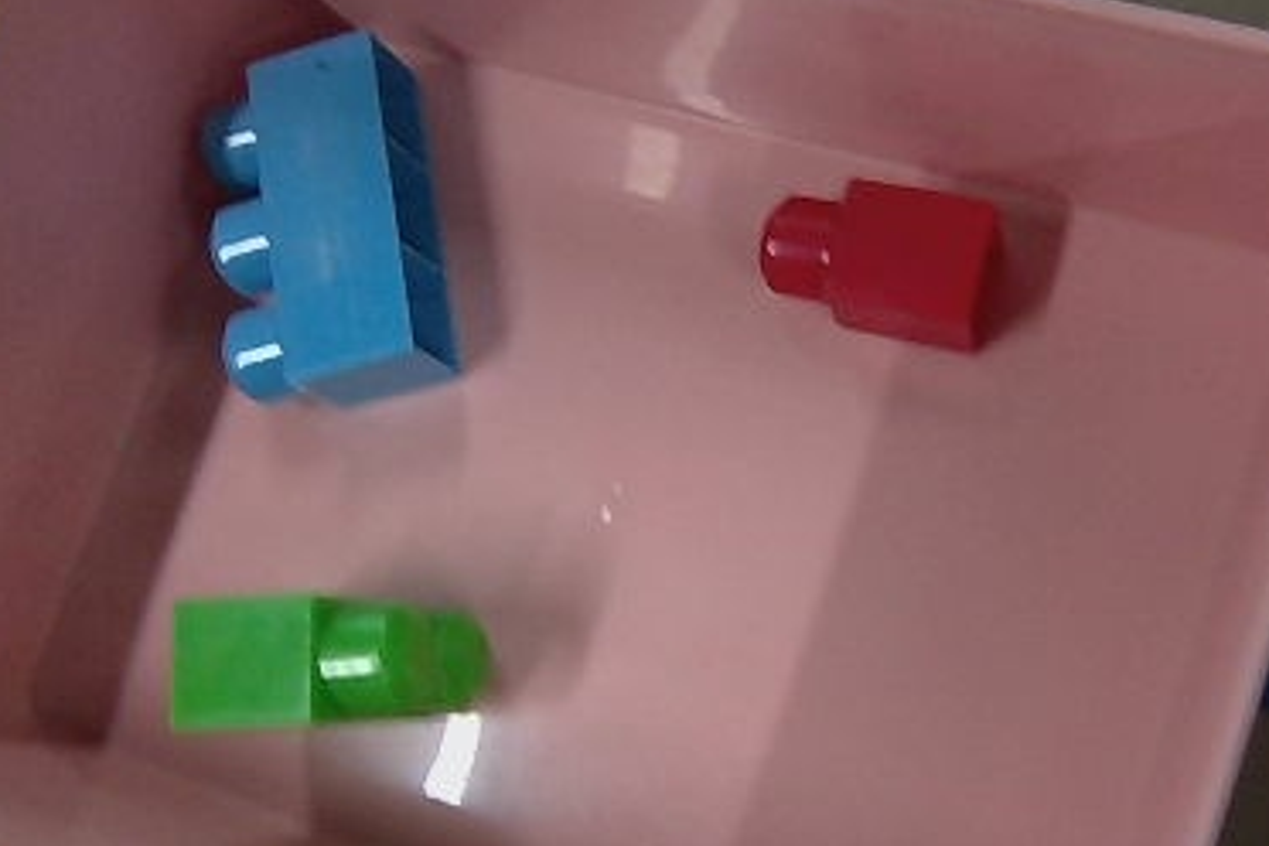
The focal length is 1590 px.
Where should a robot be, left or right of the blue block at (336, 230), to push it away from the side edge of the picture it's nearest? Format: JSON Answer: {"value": "left"}
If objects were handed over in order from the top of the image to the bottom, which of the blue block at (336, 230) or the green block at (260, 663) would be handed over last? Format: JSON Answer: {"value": "the green block"}
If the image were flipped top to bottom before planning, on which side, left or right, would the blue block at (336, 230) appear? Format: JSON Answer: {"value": "left"}
